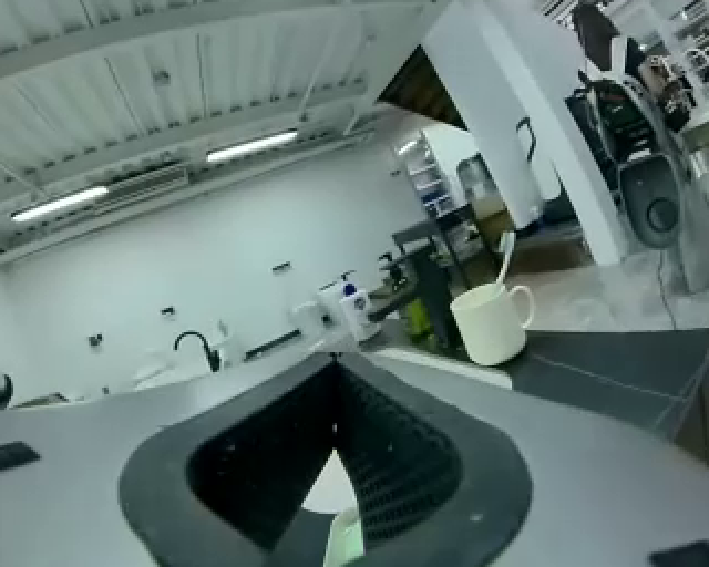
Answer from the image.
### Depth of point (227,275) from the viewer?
15 ft

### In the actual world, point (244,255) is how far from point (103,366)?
8 ft

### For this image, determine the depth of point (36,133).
7 ft

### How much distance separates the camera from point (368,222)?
17 ft

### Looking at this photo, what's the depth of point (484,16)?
6 ft

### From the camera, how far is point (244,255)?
15 ft

